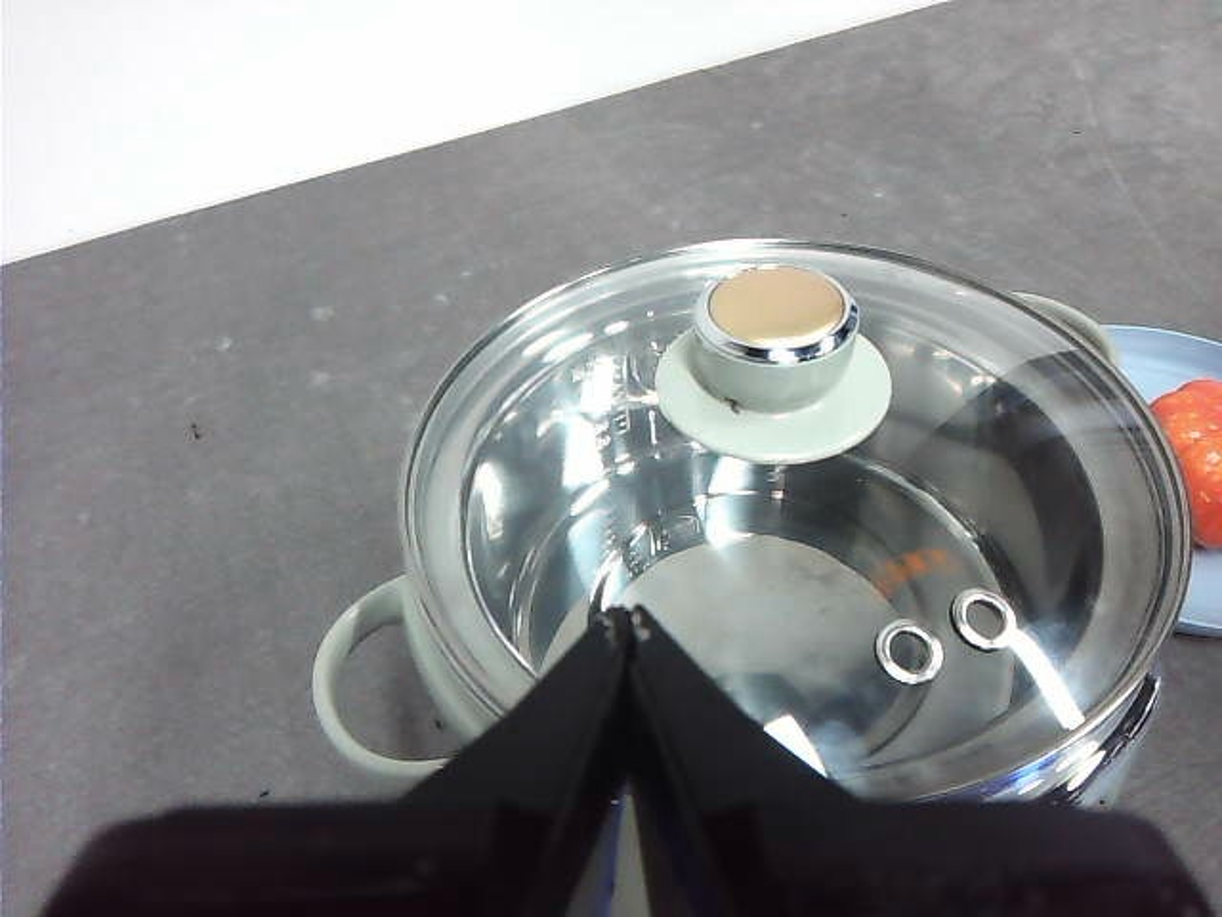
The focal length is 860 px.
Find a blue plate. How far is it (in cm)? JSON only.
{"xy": [1159, 362], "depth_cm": 48.3}
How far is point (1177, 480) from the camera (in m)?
0.26
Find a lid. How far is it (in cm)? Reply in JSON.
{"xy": [930, 602], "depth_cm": 31.4}
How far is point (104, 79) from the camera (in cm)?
61.1
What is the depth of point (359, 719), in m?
0.38
